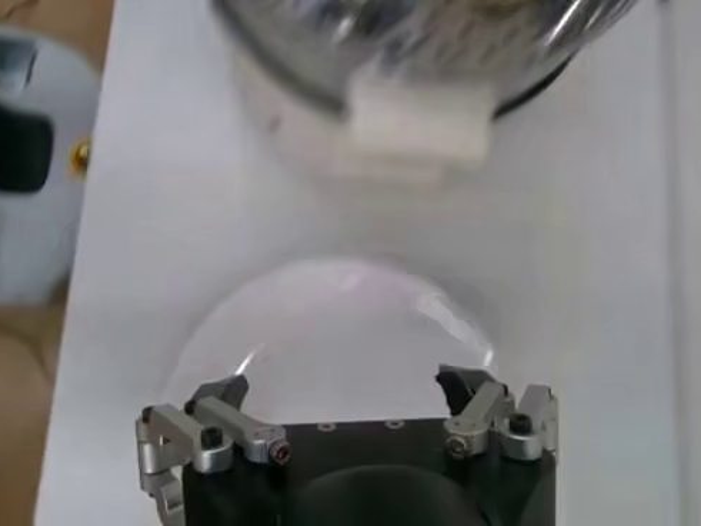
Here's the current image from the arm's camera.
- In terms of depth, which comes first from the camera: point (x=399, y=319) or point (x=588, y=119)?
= point (x=399, y=319)
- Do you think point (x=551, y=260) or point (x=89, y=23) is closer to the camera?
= point (x=551, y=260)
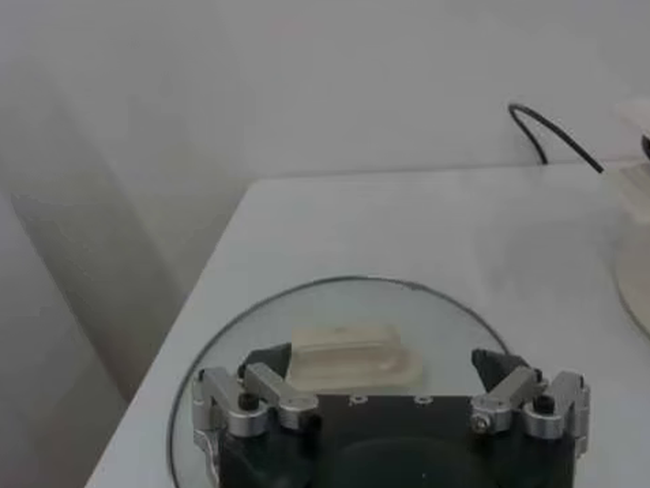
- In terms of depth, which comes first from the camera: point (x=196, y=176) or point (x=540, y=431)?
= point (x=540, y=431)
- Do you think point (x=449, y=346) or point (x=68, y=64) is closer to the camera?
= point (x=449, y=346)
